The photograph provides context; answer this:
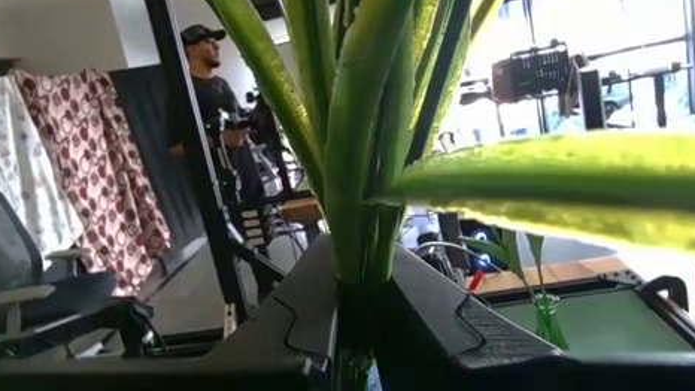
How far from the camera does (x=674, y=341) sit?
756mm

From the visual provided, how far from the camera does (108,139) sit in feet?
11.953

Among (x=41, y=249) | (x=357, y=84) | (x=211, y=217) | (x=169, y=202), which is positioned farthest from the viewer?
(x=169, y=202)

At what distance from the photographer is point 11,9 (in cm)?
356.7

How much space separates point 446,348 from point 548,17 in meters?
4.746

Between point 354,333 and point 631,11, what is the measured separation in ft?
16.340

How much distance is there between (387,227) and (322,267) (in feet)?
0.044

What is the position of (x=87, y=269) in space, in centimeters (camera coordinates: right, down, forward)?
(-178.7, 50.7, 321.4)

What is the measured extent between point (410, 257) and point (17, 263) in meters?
2.935

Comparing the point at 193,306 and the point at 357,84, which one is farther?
the point at 193,306

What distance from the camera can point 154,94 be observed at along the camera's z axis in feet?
12.716

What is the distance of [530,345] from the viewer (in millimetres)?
63

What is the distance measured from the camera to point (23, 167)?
9.118 ft

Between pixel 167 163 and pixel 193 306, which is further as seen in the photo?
pixel 167 163

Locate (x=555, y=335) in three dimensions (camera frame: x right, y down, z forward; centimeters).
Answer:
(28.6, 19.2, 69.1)

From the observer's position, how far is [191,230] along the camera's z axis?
405.9 cm

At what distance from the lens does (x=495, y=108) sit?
160.61 inches

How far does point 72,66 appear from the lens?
3621 mm

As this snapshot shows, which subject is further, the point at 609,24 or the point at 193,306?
the point at 609,24

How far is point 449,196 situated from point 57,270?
11.148 ft

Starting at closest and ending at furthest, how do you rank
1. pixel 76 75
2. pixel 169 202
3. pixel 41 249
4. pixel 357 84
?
pixel 357 84
pixel 41 249
pixel 76 75
pixel 169 202

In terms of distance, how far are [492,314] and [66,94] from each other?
382.6cm

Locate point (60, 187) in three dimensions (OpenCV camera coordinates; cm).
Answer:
(-190.2, -5.3, 306.9)
